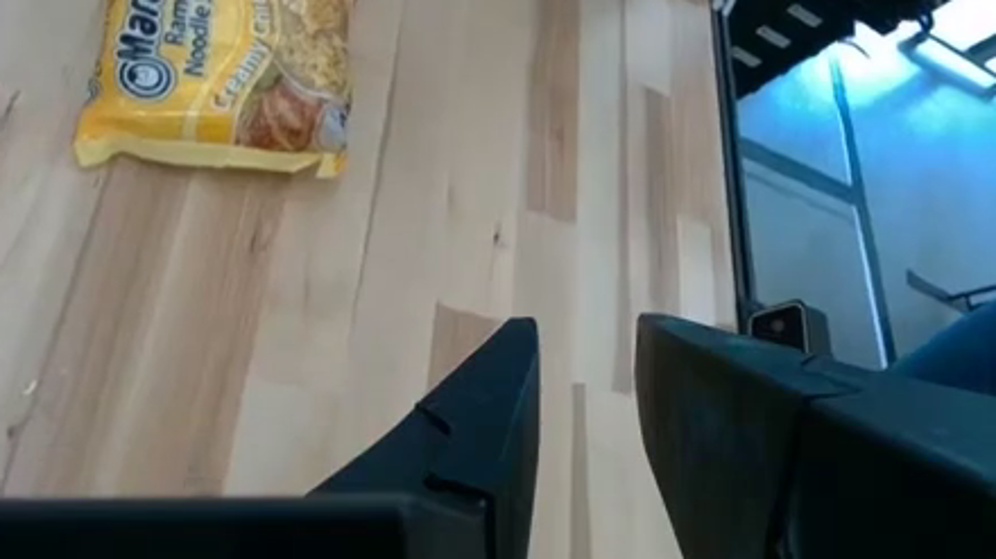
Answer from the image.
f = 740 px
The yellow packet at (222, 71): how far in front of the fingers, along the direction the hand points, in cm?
24.0cm
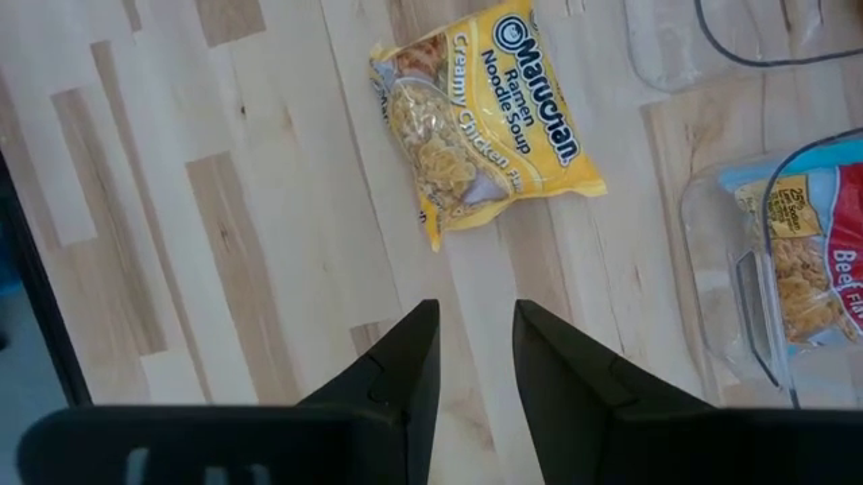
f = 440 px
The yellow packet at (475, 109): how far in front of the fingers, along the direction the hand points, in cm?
19.4cm
